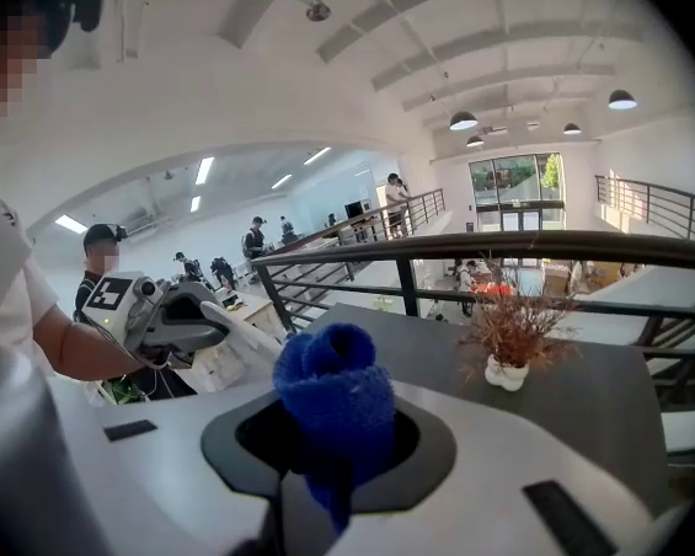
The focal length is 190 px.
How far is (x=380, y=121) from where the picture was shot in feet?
11.099

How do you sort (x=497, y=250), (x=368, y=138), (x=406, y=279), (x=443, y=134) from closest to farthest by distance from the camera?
(x=497, y=250) < (x=406, y=279) < (x=368, y=138) < (x=443, y=134)

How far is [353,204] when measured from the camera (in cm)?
374.2

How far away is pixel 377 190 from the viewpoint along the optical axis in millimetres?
5298

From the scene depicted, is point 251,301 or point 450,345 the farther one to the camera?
point 251,301

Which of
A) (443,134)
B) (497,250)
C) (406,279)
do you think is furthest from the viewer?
(443,134)

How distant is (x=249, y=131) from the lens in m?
1.516

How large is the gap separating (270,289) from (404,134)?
5.295 meters

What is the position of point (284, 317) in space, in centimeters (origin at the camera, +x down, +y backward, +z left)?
(40.9, -181.0, 64.0)

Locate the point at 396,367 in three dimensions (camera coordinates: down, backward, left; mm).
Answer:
(259, -504, -146)

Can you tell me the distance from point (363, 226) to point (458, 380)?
3686 millimetres

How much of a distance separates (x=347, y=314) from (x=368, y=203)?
12.043 ft

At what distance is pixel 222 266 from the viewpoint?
2.476 m

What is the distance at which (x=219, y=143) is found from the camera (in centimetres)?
132.3

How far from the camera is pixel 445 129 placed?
16.794 ft

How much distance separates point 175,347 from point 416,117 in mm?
6677

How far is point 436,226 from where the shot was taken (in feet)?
17.078

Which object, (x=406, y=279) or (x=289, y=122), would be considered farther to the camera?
(x=289, y=122)

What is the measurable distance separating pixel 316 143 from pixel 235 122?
3.709 ft

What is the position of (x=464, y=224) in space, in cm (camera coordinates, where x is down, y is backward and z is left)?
(-217.8, -679.3, -474.6)

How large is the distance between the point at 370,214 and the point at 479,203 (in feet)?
18.978

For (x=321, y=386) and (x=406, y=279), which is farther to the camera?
(x=406, y=279)

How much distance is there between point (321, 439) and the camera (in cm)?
6.2
